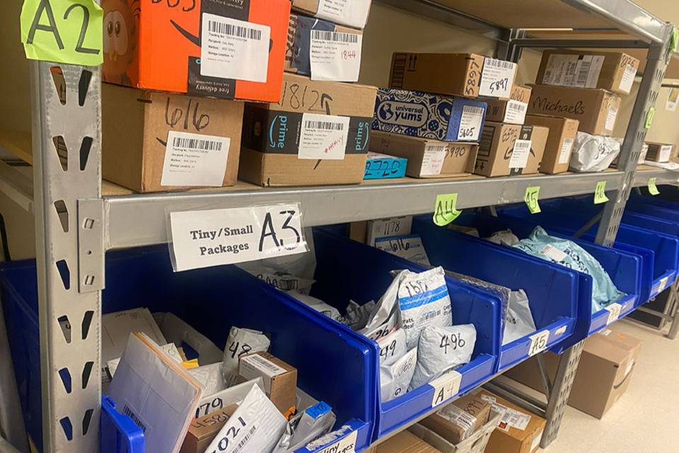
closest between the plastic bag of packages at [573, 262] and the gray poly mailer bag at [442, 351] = The gray poly mailer bag
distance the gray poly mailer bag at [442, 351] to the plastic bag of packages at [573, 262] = 0.73 m
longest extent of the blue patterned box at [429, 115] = 0.23 m
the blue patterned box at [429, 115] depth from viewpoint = 1.47 m
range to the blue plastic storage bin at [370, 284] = 1.62 m
